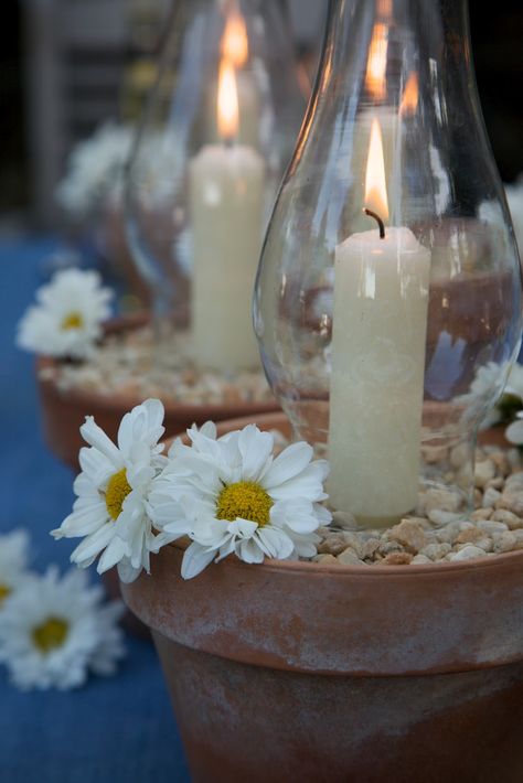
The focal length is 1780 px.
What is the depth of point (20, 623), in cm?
82.9
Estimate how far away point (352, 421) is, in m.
0.702
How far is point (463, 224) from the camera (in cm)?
69.5
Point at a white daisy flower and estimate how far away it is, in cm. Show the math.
Pixel: (117, 494)
Endpoints: (102, 571), (137, 406)
Size in pixels = √((137 − 102)² + (571 − 406)²) = 169 px
True size ≈ 6.3 cm
Distance = focal length × true size / size in pixels = 1780 × 6.3 / 169 = 66.4 cm
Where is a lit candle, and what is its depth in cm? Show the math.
Pixel: (379, 362)
Endpoints: (372, 524), (379, 124)
Size in pixels = √((379 − 372)² + (524 − 124)²) = 400 px
True size ≈ 15.6 cm
Distance = focal length × true size / size in pixels = 1780 × 15.6 / 400 = 69.4 cm
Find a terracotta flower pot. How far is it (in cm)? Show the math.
Pixel: (116, 407)
Endpoints: (41, 409), (277, 405)
Size in pixels = √((277 − 41)² + (409 − 405)²) = 236 px
True size ≈ 11.3 cm
Distance = focal length × true size / size in pixels = 1780 × 11.3 / 236 = 85.2 cm
